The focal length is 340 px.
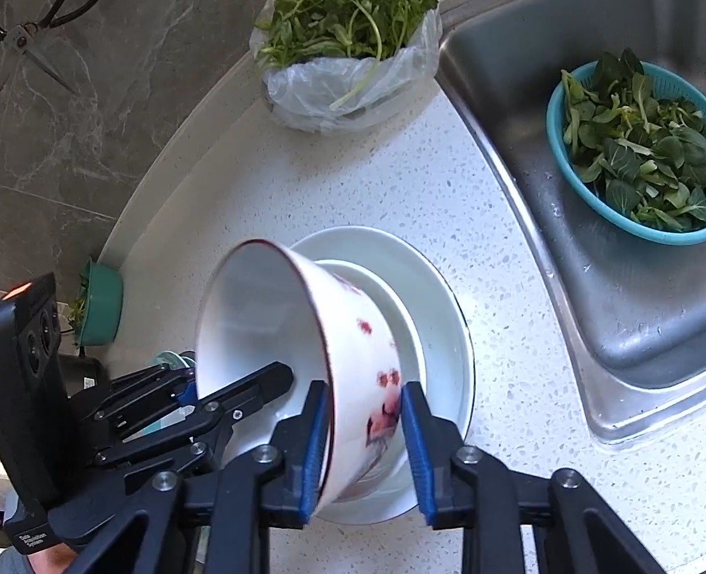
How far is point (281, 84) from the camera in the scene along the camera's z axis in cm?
23.6

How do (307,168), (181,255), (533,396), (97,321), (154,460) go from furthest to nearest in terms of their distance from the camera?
1. (97,321)
2. (181,255)
3. (307,168)
4. (533,396)
5. (154,460)

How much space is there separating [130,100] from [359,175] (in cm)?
36.8

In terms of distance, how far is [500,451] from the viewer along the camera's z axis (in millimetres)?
158

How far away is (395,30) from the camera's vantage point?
0.706 ft

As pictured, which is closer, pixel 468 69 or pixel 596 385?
pixel 596 385

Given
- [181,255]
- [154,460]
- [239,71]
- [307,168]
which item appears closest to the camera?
[154,460]

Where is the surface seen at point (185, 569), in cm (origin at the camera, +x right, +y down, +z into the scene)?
(-3.8, 6.2, 4.8)

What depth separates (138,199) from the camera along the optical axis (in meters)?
0.499

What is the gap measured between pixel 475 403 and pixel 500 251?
0.296 ft

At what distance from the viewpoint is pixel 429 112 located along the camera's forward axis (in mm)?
234

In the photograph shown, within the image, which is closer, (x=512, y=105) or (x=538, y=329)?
(x=538, y=329)

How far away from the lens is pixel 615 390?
15.1 cm

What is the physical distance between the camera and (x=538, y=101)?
14.16 inches

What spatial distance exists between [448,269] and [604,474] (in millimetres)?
156

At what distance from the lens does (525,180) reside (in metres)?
0.391

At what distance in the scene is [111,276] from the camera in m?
0.590

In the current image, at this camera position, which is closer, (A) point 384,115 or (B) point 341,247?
(B) point 341,247

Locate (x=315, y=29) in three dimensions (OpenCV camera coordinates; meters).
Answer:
(-0.032, -0.214, 0.217)

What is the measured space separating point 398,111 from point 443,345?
0.659 ft

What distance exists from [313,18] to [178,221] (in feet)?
1.205

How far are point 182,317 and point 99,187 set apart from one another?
32.2 centimetres

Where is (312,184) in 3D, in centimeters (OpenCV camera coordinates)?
(-3.7, -9.3, 29.4)
